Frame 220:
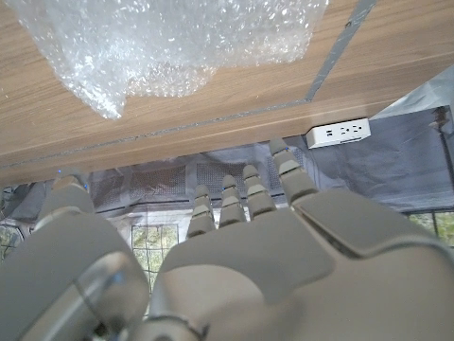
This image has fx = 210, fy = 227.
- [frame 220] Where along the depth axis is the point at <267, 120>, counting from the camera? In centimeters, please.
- Somewhere near 52.0 cm.
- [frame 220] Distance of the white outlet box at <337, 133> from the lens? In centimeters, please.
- About 61.8 cm.
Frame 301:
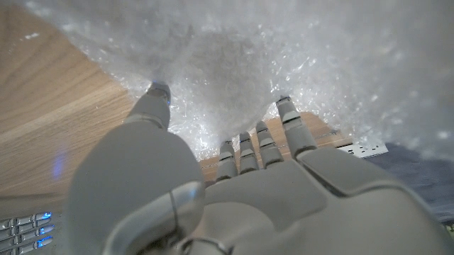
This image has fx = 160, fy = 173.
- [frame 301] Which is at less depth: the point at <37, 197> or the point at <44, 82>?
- Pretty sure it's the point at <44, 82>.
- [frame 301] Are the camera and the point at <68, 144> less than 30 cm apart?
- yes
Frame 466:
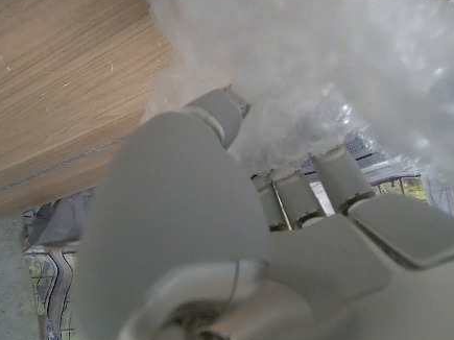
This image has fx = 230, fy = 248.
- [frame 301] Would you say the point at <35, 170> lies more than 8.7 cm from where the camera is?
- yes
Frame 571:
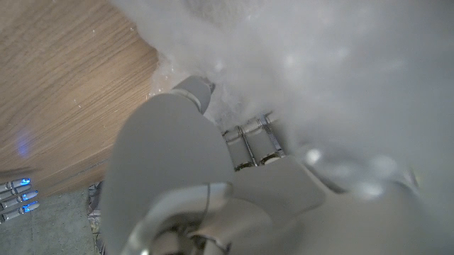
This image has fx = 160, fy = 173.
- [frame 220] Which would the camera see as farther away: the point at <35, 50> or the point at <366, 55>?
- The more distant is the point at <366, 55>.
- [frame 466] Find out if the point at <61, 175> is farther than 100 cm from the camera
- no
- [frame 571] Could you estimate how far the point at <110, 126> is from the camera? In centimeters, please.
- 33.6 cm.
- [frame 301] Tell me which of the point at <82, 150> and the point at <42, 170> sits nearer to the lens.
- The point at <82, 150> is the nearer one.
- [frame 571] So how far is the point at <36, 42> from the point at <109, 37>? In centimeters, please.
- Just about 5.8 cm.
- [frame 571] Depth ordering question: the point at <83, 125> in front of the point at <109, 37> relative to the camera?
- no
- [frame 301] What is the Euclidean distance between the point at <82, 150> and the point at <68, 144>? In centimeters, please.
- Close to 1.7 cm.
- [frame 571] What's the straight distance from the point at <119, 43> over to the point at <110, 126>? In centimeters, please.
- It's about 22.1 cm.
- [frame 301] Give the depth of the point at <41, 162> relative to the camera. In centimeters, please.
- Roughly 20.0 cm from the viewpoint.
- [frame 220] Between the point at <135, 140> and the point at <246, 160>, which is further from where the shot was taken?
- The point at <246, 160>, I'd say.
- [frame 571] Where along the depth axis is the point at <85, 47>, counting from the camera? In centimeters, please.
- I'd say 16.4 cm.
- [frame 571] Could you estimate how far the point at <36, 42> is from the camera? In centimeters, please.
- It's roughly 14.4 cm from the lens.
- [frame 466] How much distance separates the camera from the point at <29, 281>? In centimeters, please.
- The depth is 90.1 cm.
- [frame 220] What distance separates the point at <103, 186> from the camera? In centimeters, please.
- 73.8 cm, roughly.
